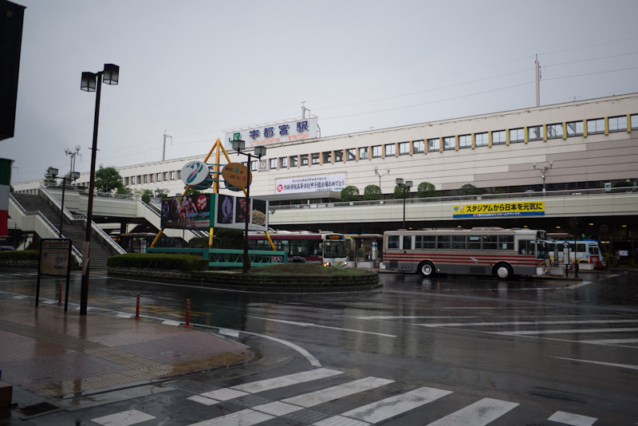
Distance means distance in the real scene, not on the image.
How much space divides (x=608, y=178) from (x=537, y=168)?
730 cm

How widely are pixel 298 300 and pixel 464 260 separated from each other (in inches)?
638

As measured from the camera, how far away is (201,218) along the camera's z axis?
29.8m

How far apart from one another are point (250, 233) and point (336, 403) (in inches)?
1367

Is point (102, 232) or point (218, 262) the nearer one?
point (218, 262)

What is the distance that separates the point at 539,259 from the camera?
29.0 m

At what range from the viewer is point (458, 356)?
8.99 meters

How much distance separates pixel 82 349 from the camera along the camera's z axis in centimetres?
869

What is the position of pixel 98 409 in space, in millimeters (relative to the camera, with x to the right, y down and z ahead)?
(-2718, 2423, 5738)

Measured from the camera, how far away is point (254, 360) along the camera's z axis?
8.55 m

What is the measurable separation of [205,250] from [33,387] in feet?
72.2

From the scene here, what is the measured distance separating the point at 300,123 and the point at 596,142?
41885mm

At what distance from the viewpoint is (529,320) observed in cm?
1381

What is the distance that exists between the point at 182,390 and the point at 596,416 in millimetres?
5411

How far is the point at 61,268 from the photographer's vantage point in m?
14.2

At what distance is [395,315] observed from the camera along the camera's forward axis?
14.5m

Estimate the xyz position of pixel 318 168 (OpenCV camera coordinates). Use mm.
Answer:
(-63, -6964, 73250)

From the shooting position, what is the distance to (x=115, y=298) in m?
18.0

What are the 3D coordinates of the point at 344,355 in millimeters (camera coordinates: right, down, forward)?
(502, 2759, 9023)

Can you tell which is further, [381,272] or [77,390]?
[381,272]

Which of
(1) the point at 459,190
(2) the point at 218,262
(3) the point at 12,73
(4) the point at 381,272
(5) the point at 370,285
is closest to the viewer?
(3) the point at 12,73

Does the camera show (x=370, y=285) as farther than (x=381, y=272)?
No

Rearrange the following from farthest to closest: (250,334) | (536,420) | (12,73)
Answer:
(250,334) > (12,73) > (536,420)
